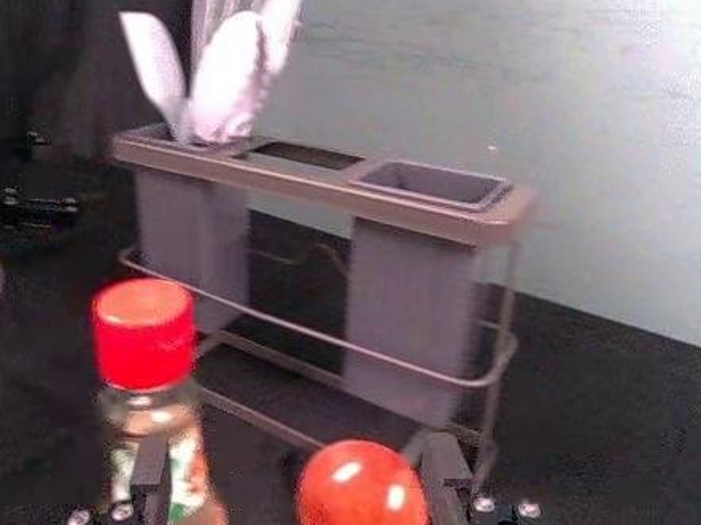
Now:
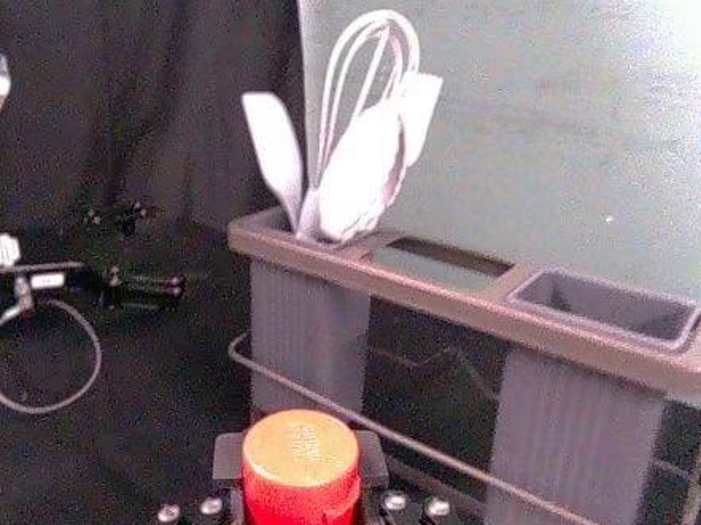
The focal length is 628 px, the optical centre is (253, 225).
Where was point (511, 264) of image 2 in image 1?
[362, 158]
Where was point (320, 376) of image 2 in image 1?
[202, 272]
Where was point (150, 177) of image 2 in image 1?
[56, 116]
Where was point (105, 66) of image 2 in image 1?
[3, 0]
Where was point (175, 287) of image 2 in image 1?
[71, 206]
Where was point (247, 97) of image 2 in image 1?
[127, 15]
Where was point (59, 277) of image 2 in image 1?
out of view
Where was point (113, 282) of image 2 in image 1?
[8, 201]
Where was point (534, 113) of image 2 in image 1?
[424, 47]
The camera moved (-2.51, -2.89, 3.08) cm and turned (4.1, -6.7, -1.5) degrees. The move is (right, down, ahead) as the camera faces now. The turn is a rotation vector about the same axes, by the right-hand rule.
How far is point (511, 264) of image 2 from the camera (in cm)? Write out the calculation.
In image 1: (362, 158)
Lens distortion: small
Without the rotation = (362, 158) rotated by (-4.1, 6.7, 1.5) degrees = (440, 206)
Parallax in x = 440 − 511 = -71 px
Pixels from centre = 440 − 253 = 187 px
Depth = (focal length × move right − pixels from centre × move ahead) / parallax = (628 × (-2.51) − 187 × 3.08) / (-71) = (-1576.28 − 575.96) / (-71) = -2152.24 / (-71) = 30.3 cm
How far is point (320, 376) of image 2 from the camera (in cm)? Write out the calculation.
In image 1: (202, 272)
Lens distortion: small
Without the rotation = (202, 272) rotated by (-4.1, 6.7, 1.5) degrees = (274, 317)
Parallax in y = 317 − 376 = -59 px
Pixels from centre = 317 − 225 = 92 px
Depth = (focal length × move down − pixels from centre × move ahead) / parallax = (628 × (-2.89) − 92 × 3.08) / (-59) = (-1814.92 − 283.36) / (-59) = -2098.28 / (-59) = 35.6 cm
